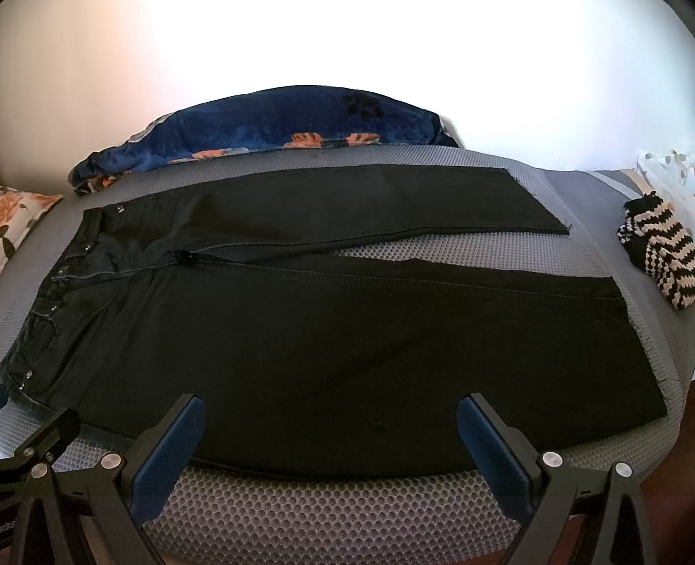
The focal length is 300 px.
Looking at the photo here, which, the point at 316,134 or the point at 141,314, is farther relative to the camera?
the point at 316,134

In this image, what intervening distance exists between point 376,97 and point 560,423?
1.797ft

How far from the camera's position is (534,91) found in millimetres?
465

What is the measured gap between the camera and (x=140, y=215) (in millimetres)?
368

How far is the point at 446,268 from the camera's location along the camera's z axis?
0.893 feet

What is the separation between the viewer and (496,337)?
0.699ft

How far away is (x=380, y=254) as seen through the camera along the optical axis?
0.294m

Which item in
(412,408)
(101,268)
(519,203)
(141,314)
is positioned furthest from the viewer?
(519,203)

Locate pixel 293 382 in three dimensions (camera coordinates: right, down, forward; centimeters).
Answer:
(-3.5, 6.5, 18.6)

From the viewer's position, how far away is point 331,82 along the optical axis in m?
0.493

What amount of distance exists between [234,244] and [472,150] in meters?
0.549

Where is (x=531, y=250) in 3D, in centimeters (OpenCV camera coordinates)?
(22.2, -4.2, 31.4)

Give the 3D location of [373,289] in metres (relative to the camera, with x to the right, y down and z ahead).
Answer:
(0.021, 0.005, 0.249)

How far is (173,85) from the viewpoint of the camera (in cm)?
46.3

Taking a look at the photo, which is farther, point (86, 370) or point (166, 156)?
point (166, 156)

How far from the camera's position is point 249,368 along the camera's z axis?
0.192 meters

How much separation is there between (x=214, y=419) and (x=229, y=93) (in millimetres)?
601

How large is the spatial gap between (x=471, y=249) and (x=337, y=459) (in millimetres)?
252

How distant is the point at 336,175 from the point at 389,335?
0.292m

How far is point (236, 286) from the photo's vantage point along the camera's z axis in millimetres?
251

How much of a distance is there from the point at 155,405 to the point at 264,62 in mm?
600

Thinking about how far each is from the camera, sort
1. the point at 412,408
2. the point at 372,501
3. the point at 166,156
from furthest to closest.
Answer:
the point at 166,156 → the point at 412,408 → the point at 372,501

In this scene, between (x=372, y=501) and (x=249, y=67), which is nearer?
(x=372, y=501)
